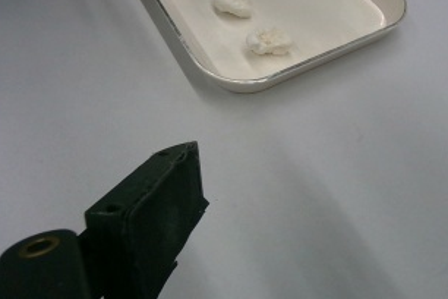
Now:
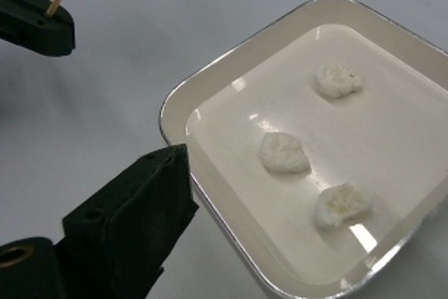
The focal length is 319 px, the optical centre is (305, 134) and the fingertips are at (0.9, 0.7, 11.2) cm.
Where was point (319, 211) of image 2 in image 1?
[250, 38]
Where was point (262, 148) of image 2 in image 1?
out of view
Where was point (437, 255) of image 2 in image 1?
[329, 90]
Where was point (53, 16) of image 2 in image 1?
out of view
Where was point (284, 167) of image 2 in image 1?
[230, 7]
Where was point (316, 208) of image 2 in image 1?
[248, 37]
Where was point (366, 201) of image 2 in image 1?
[288, 39]
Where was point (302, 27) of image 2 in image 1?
out of view
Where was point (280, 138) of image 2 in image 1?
out of view
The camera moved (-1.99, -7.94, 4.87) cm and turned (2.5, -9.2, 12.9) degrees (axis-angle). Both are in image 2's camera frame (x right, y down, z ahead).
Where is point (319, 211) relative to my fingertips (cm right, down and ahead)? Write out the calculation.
Same point in image 1: (250, 38)
Lens distortion: small
With the camera's turn undone = (250, 38) rotated by (-2.5, 9.2, -12.9) degrees = (284, 63)
Shift in y = 63 - 211 = -148 px
Pixels from centre = 63 - 134 = -71 px
Depth = (focal length × move down - pixels from centre × move ahead) / shift = (319 × (-7.94) - (-71) × 4.87) / (-148) = (-2532.86 - (-345.77)) / (-148) = -2187.09 / (-148) = 14.8 cm
Right of the camera = (x - centre x) × depth / focal length = (319 - 305) × 14.8 / 319 = 0.6 cm
Down from the camera = (y - centre y) × depth / focal length = (211 - 134) × 14.8 / 319 = 3.6 cm
From the fingertips = (right, down, depth) - fingertips = (0.6, 3.6, 14.8) - (0.9, 0.7, 11.2) = (-0.3, 2.9, 3.6) cm
Would closing now pinch that exact spot? no
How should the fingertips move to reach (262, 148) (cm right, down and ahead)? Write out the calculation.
Same point in image 1: out of view, so can't triangulate
Depth by eye ≈ 17.3 cm
Right of the camera = (x - centre x) × depth / focal length = (262 - 305) × 17.3 / 319 = -2.3 cm
Down from the camera = (y - centre y) × depth / focal length = (148 - 134) × 17.3 / 319 = 0.8 cm
From the fingertips = (right, down, depth) - fingertips = (-2.3, 0.8, 17.3) - (0.9, 0.7, 11.2) = (-3.2, 0.1, 6.1) cm
Would closing now pinch that exact spot? no
